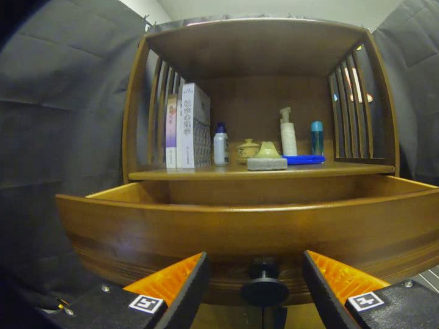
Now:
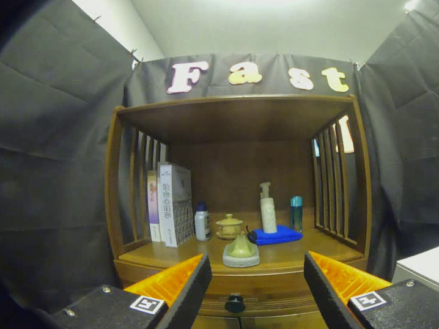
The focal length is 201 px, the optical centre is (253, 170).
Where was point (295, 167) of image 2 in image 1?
[314, 102]
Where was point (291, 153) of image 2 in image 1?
[309, 88]
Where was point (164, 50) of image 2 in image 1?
[175, 17]
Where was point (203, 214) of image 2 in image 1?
[222, 136]
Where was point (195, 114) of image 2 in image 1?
[220, 37]
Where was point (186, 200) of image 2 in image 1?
[205, 125]
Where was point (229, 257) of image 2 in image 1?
[255, 158]
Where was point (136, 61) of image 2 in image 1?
[148, 25]
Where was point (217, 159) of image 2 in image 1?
[237, 92]
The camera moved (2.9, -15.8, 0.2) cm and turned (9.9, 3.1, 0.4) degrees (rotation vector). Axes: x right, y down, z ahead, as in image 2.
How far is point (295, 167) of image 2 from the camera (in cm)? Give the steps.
Match in image 1: (314, 102)
Lens distortion: too large to triangulate
Depth by eye ≈ 71.8 cm
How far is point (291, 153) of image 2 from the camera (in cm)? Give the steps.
Match in image 1: (309, 88)
Lens distortion: too large to triangulate
Depth by eye ≈ 72.4 cm
